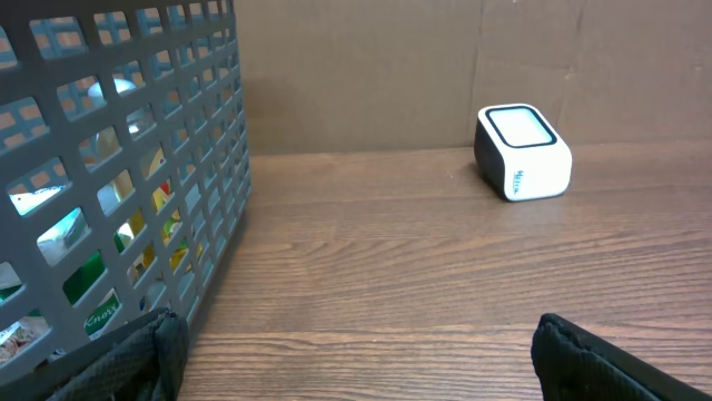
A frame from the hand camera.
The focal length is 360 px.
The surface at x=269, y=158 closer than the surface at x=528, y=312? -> No.
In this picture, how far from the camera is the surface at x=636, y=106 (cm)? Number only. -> 57.9
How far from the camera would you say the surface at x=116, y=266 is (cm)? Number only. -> 17.1
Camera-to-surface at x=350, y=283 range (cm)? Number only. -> 34.8
